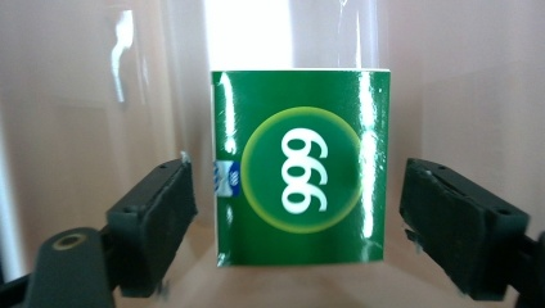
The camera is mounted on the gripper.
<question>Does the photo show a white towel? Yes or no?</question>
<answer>No</answer>
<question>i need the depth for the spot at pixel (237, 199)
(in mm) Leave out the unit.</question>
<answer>120</answer>
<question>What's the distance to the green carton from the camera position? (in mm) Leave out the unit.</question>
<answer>127</answer>
